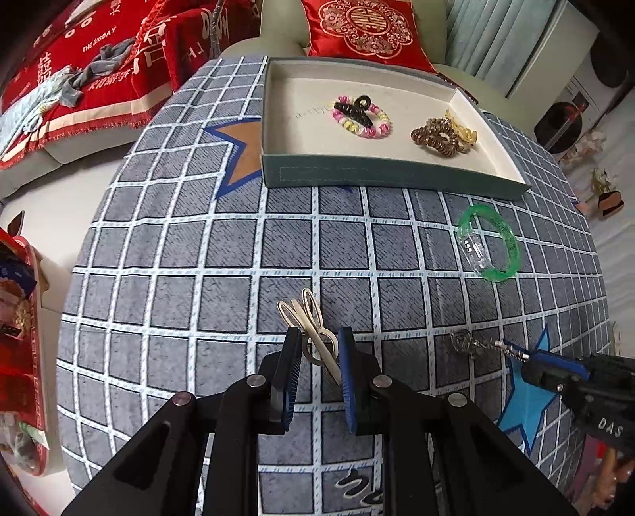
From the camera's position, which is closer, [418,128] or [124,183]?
[124,183]

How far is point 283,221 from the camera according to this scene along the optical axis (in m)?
0.172

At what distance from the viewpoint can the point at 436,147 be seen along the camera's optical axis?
21.1 cm

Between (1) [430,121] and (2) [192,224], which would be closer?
(2) [192,224]

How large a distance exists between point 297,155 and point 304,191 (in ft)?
0.122

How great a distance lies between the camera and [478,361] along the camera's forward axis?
151 mm

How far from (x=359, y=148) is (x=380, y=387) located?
0.661 ft

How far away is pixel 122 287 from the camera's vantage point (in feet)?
0.459

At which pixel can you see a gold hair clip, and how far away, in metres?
(305, 315), 0.132 metres

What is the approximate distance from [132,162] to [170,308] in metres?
0.167

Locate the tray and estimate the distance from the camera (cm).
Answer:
(377, 174), 17.9 cm

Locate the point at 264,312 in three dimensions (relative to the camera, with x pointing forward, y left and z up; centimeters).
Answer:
(14.8, 3.4, -2.6)

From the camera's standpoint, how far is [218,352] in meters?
0.136

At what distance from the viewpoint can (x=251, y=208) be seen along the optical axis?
173 millimetres

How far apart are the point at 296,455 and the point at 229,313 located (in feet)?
0.325

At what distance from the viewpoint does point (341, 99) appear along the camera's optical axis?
222mm

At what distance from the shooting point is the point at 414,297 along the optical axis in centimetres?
16.3

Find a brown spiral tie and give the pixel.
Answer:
(436, 137)

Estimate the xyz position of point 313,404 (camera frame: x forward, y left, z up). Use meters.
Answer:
(0.132, 0.004, -0.080)

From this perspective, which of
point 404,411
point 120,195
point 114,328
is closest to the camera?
point 404,411
